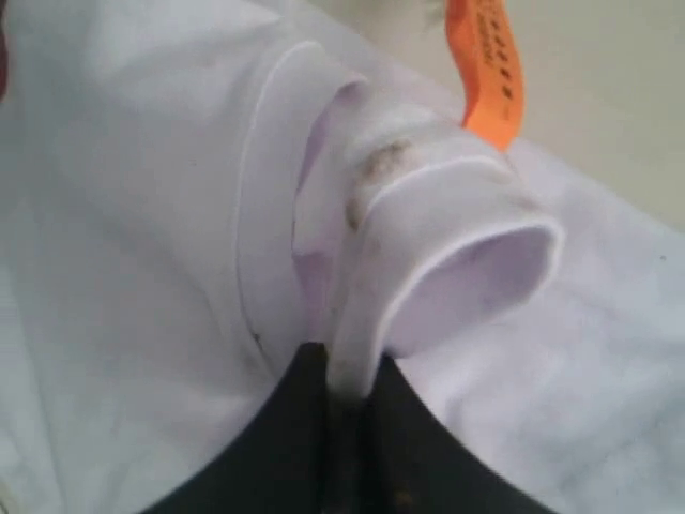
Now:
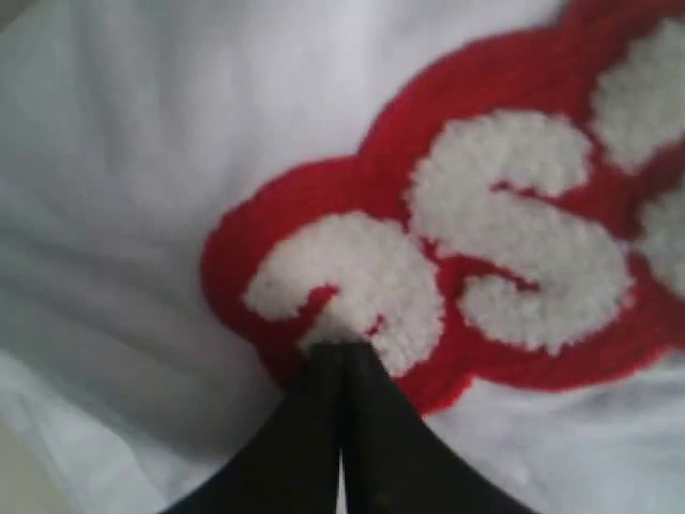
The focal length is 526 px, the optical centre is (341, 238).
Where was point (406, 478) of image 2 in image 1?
on the gripper
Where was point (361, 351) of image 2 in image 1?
on the gripper
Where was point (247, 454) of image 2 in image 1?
on the gripper
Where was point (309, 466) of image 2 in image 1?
on the gripper
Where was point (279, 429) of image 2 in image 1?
on the gripper
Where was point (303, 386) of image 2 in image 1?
on the gripper
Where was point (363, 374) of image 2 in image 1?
on the gripper
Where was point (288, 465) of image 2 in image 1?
on the gripper
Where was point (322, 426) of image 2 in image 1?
on the gripper
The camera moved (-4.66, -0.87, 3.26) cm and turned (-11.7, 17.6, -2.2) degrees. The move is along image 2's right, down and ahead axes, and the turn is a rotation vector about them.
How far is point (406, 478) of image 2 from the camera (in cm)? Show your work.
In image 1: it moves with the camera, so can't triangulate
Depth ≈ 6.8 cm
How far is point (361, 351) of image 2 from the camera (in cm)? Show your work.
In image 1: it moves with the camera, so can't triangulate
Depth ≈ 11.0 cm
